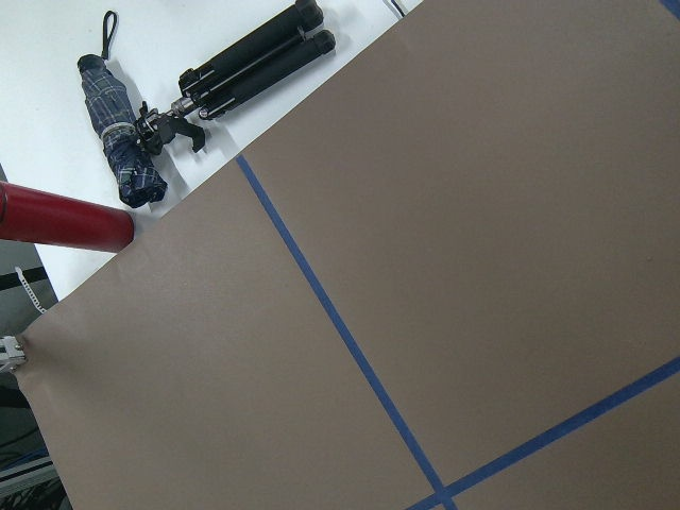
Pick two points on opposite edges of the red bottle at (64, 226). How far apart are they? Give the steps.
Real size ≈ 6.1 cm
Opposite edges: (62, 246), (68, 197)
Size in the image = √((68 − 62)² + (246 − 197)²) = 49 px
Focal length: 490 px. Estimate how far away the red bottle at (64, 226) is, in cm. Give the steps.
Distance = focal length × real size / size in the image = 490 × 6.1 / 49 = 61.0 cm
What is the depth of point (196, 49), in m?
0.70
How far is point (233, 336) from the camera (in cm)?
53.1
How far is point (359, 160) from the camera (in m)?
0.50
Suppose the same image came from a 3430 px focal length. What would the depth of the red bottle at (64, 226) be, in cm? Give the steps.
Distance = focal length × real size / size in the image = 3430 × 6.1 / 49 = 427.0 cm
